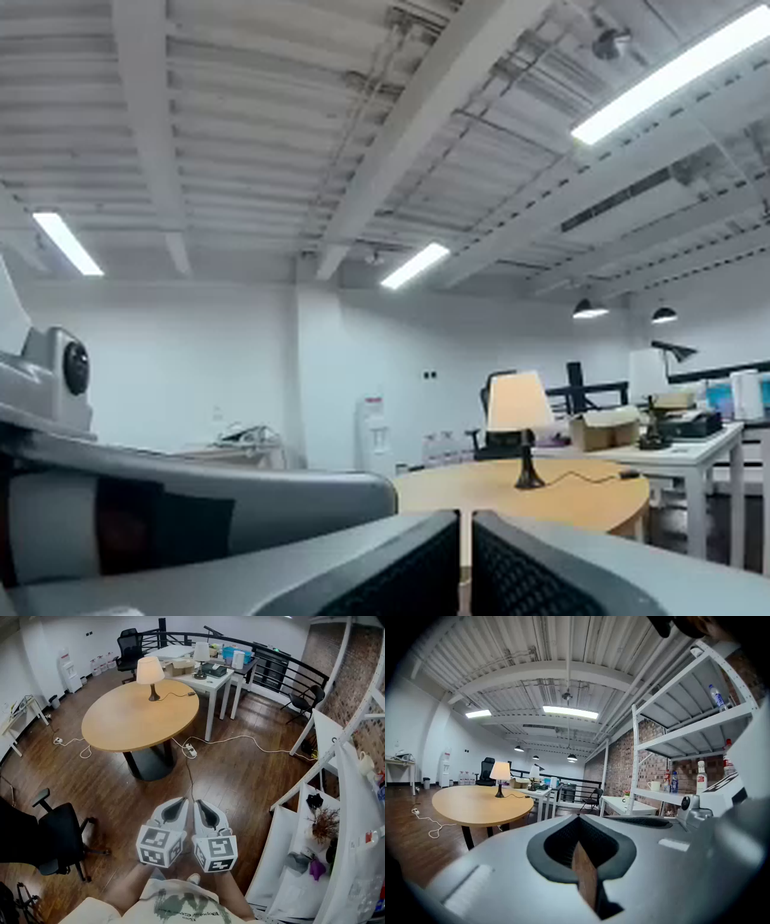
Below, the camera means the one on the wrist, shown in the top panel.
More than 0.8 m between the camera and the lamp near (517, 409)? yes
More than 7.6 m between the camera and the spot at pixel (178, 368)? no
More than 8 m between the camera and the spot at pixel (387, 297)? no
